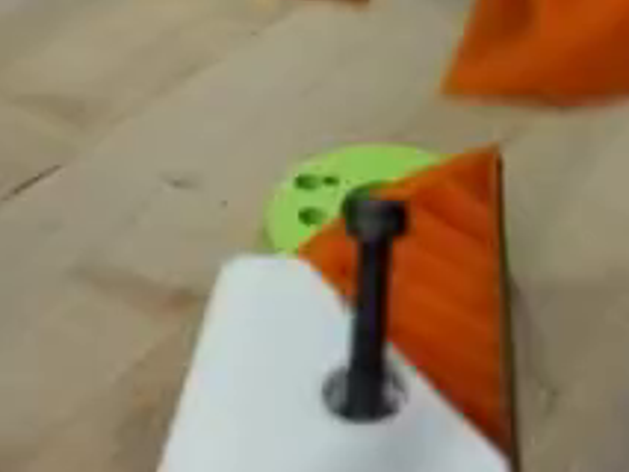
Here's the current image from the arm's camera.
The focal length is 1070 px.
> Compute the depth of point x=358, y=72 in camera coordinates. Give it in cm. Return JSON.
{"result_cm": 48.6}
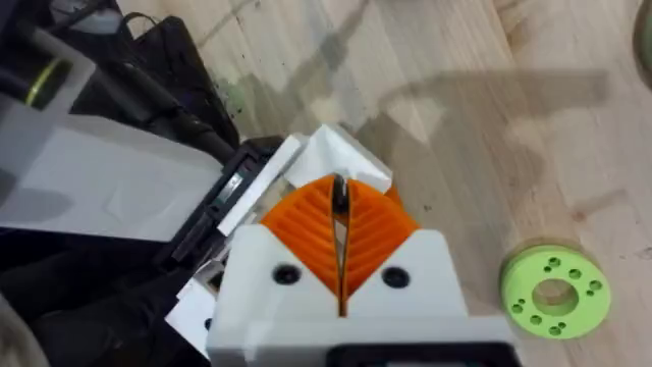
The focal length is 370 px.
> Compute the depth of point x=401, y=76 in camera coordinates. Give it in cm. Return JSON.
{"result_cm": 35.2}
